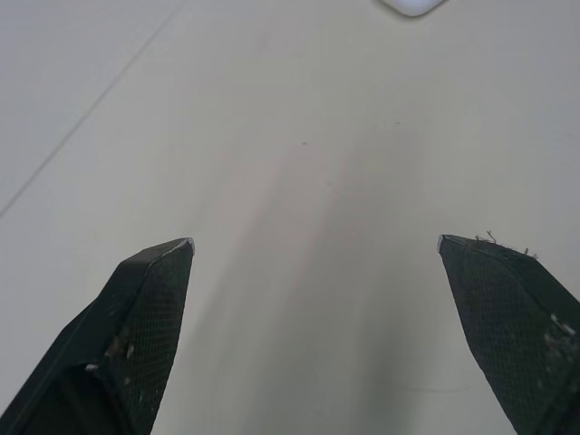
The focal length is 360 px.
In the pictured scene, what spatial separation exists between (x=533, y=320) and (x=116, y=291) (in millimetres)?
77

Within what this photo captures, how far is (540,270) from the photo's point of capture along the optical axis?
0.231ft

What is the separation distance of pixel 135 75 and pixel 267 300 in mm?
205

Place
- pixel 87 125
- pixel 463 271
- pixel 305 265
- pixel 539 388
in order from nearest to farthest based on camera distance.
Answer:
1. pixel 539 388
2. pixel 463 271
3. pixel 305 265
4. pixel 87 125

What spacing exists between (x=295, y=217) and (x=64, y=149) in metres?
0.174

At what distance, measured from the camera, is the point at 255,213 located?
0.634 feet

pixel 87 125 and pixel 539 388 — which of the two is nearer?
pixel 539 388

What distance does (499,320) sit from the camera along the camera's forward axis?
0.074m

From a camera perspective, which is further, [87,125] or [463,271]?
[87,125]

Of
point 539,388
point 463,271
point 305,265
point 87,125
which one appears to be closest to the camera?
point 539,388

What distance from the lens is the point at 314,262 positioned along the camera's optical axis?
17.3cm

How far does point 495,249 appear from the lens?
0.264ft

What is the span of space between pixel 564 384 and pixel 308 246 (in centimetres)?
12.7

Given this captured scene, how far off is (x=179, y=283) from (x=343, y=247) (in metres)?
0.101

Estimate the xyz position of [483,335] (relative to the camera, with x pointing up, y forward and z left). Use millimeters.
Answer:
(-27, 81, -44)

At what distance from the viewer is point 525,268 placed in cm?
7.1

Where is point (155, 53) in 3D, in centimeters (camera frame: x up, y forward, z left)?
(12.5, 26.9, 10.3)

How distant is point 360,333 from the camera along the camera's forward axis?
0.138 meters

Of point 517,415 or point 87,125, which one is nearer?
point 517,415

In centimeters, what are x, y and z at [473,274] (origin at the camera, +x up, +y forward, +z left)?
(-1.3, 8.3, -4.3)

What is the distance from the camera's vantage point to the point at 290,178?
200 mm

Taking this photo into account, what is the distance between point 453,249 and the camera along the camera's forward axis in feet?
0.312
